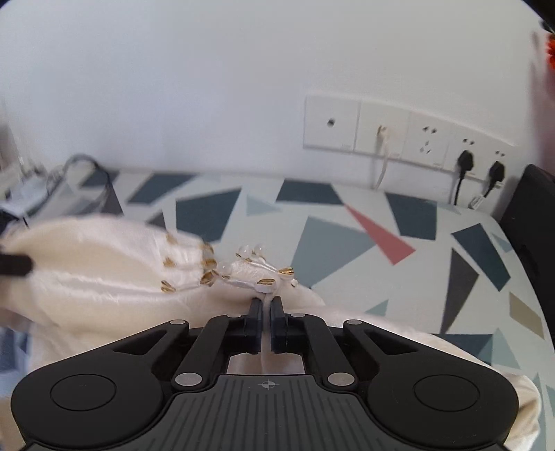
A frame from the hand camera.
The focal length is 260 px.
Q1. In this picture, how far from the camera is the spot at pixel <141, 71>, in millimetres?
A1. 359

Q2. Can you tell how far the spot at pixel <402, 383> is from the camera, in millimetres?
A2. 51

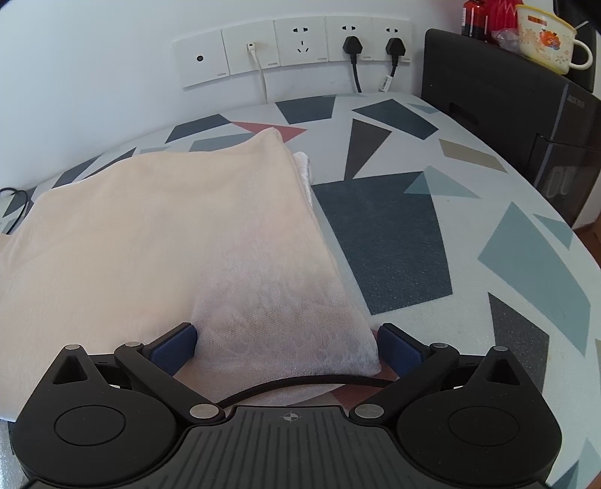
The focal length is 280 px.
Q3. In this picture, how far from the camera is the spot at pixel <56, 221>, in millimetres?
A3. 229

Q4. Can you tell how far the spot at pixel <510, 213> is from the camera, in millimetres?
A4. 201

